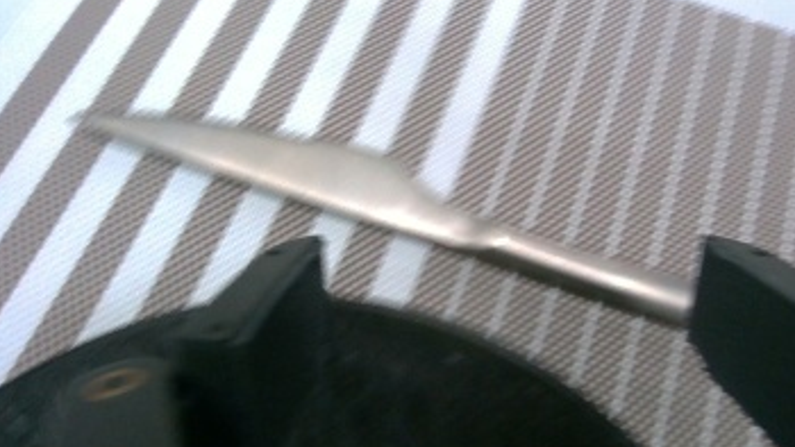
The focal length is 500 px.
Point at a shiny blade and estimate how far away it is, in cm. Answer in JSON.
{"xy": [337, 178], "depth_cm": 14.4}
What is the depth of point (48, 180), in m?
0.141
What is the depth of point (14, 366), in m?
0.127
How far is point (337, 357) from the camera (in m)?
0.112
